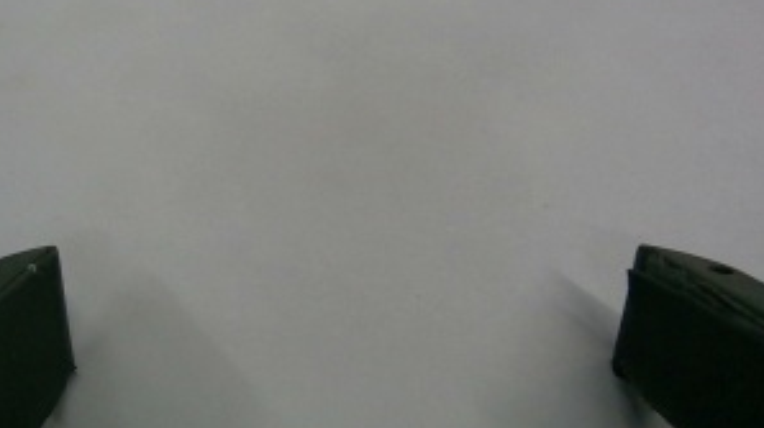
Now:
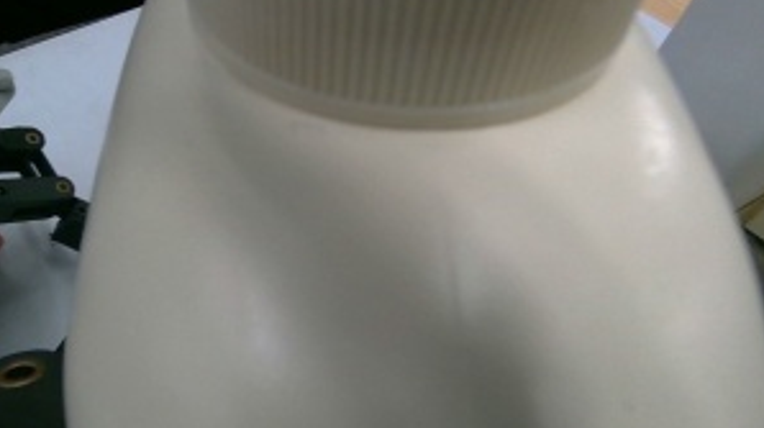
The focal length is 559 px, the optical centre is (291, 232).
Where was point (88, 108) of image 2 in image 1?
out of view
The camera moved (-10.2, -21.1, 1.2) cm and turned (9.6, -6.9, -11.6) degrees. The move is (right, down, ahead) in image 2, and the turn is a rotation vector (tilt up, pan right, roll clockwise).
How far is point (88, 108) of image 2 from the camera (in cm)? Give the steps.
Same point in image 1: out of view, so can't triangulate
Depth ≈ 30.8 cm
